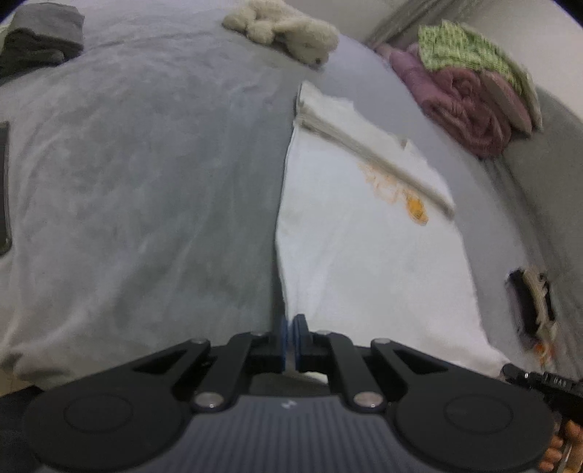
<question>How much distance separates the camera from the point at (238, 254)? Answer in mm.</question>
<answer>Depth: 207 mm.</answer>
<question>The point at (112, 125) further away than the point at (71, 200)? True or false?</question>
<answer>true</answer>
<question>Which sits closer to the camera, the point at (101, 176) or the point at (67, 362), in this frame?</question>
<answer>The point at (67, 362) is nearer.</answer>
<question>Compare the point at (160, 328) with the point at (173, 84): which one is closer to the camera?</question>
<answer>The point at (160, 328), I think.</answer>
